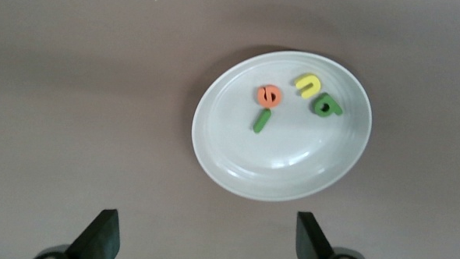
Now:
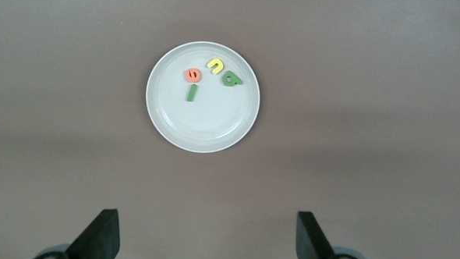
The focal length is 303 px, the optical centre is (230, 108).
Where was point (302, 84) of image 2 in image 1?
[428, 120]
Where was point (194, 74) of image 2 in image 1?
[272, 96]
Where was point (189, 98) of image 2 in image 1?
[255, 128]
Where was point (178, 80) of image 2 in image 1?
[244, 101]
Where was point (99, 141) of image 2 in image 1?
[112, 168]
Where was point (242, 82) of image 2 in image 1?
[342, 112]
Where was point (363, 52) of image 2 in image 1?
out of view
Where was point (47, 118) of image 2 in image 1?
[32, 134]
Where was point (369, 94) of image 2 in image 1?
out of view
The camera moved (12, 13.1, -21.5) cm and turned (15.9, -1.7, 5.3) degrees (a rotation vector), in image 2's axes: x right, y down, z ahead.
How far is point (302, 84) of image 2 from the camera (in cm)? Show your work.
Same point in image 1: (428, 120)
Lens distortion: small
Without the rotation = (428, 120) rotated by (-15.9, 1.7, -5.3) degrees = (454, 188)
Disparity in x = 454 - 302 = 152 px
Pixels from centre = 454 - 230 = 224 px
Depth = (focal length * move right - pixels from centre * move ahead) / disparity = (303 * 12 - 224 * (-21.5)) / 152 = (3636 - (-4816)) / 152 = 8452 / 152 = 55.6 cm
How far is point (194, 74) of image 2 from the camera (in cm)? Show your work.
Same point in image 1: (272, 96)
Lens distortion: small
Without the rotation = (272, 96) rotated by (-15.9, 1.7, -5.3) degrees = (285, 177)
Disparity in y = 177 - 74 = 103 px
Pixels from centre = 177 - 108 = 69 px
Depth = (focal length * move down - pixels from centre * move ahead) / disparity = (303 * 13.1 - 69 * (-21.5)) / 103 = (3969.3 - (-1483.5)) / 103 = 5452.8 / 103 = 52.9 cm
